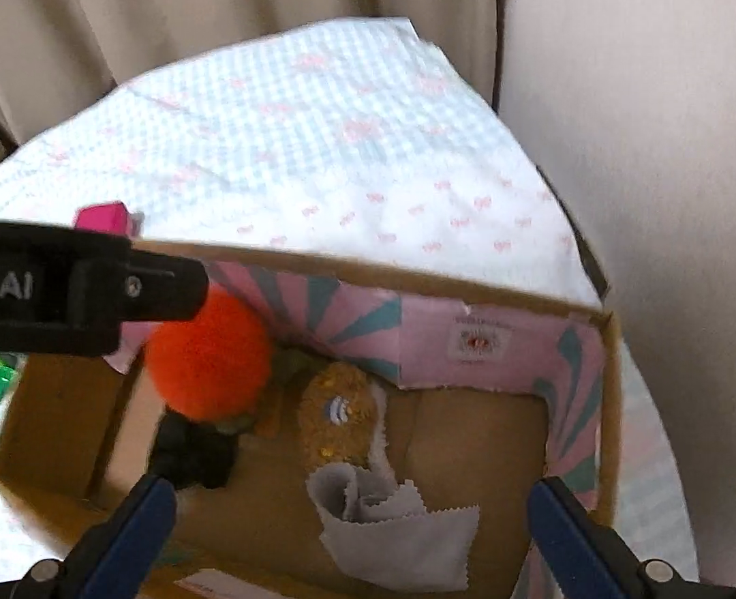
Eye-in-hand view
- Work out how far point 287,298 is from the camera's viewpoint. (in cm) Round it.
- around 22 cm
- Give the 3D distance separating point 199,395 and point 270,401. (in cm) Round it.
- around 5 cm
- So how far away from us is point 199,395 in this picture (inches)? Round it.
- around 8 in
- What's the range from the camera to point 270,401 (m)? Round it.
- around 0.24 m
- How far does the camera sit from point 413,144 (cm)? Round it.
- around 38 cm
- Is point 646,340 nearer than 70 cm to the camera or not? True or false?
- true
